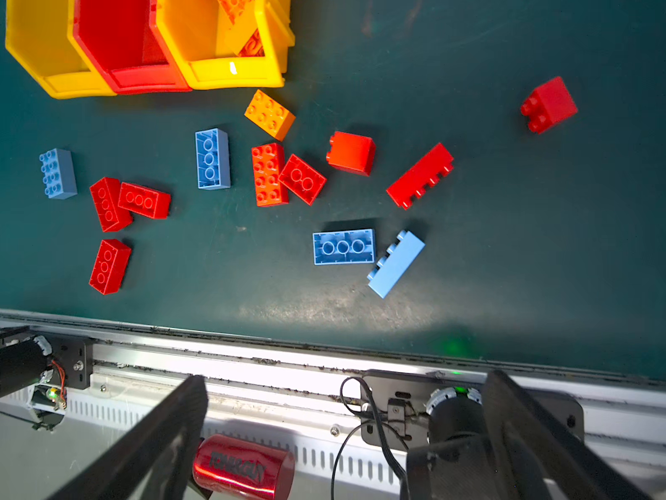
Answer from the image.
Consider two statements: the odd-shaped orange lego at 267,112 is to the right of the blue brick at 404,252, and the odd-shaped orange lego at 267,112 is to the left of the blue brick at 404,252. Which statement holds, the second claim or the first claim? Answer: the second claim
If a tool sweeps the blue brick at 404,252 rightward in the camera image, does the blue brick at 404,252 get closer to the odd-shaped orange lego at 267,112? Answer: no
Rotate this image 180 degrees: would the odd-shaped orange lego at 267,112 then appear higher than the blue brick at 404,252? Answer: no
